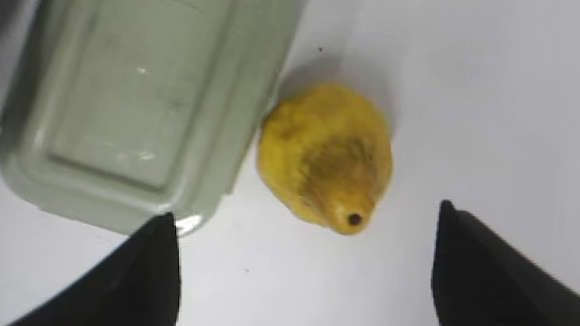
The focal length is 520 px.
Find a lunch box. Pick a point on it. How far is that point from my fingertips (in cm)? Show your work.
Where the fingertips would meet: pixel (309, 248), depth: about 12.1 cm
Lunch box: pixel (147, 62), depth: about 23.0 cm
Ahead = object depth - fingertip depth = 23.0 - 12.1 = 10.9 cm
Right of the fingertips: about -7.2 cm
Down from the fingertips: about -5.9 cm
Straight-line distance = sqrt(ahead^2 + right^2 + down^2) = sqrt(10.9^2 + (-7.2)^2 + (-5.9)^2) = 14.3 cm
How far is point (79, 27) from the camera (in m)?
0.226
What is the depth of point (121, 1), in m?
0.226
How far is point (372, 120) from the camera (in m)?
0.250
